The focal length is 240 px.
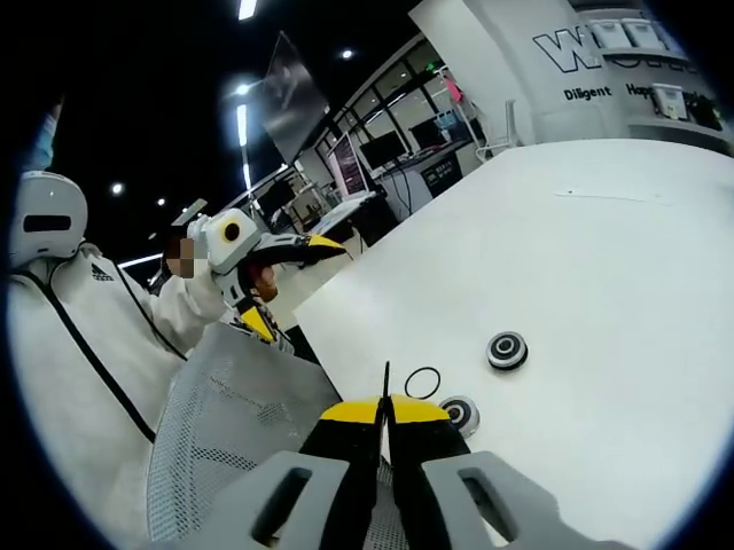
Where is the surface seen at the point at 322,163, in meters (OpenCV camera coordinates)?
(-1.296, -2.799, 5.125)

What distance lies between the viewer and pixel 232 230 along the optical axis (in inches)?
10.36

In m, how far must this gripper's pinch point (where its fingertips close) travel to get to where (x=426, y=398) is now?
0.136

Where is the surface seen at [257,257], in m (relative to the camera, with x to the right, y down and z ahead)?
(-0.163, -0.034, 0.298)

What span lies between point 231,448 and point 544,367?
0.291 metres

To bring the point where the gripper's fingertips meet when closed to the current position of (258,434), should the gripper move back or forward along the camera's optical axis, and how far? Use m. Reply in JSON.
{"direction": "forward", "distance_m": 0.047}

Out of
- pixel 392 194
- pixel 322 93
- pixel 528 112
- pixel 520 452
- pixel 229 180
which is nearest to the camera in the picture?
pixel 520 452

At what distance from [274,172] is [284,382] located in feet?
19.161

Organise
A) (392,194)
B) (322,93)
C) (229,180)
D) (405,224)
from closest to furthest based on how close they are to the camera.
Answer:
(322,93)
(405,224)
(392,194)
(229,180)

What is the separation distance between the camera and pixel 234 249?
269 mm

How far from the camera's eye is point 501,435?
159 millimetres

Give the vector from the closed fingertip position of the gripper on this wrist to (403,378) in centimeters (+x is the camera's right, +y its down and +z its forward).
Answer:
(2.6, 5.4, 15.0)

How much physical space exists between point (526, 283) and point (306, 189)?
14.552ft

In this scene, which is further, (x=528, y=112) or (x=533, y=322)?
(x=528, y=112)

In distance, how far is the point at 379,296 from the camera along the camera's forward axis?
1.519 ft

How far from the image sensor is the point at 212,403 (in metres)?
0.169

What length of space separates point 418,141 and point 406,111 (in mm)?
855

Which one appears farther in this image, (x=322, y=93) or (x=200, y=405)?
(x=322, y=93)

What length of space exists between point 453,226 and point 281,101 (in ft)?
2.524

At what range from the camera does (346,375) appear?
1.081 ft

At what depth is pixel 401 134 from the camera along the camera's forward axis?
12.608 ft

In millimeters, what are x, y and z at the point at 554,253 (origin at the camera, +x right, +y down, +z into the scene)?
(262, -42, 291)

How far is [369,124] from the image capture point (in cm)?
418.8

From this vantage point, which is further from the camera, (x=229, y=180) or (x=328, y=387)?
(x=229, y=180)

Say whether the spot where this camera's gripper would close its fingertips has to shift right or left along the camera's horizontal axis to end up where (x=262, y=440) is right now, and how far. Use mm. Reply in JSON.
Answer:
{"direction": "left", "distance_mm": 110}

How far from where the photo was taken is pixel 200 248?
0.247m

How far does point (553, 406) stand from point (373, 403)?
0.174m
